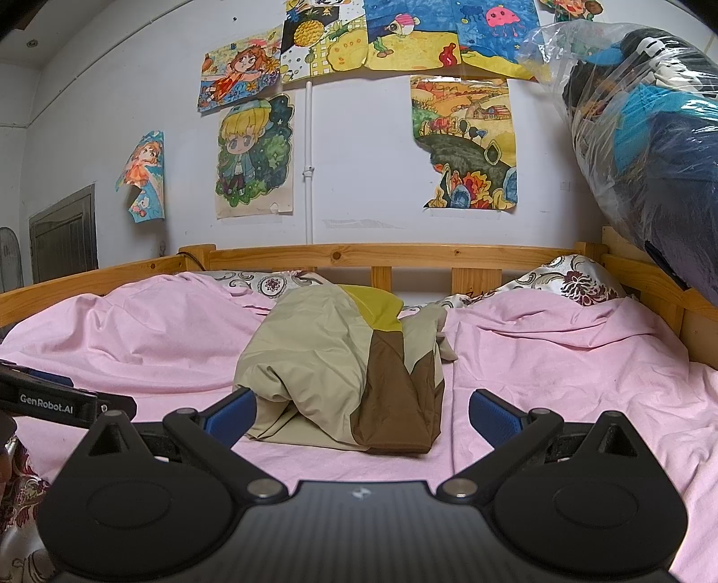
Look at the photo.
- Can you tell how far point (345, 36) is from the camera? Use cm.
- 66.8 cm
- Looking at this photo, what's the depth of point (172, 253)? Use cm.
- 96.1 cm
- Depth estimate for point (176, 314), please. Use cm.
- 50.9 cm
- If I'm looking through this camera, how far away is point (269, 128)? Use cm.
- 79.6 cm
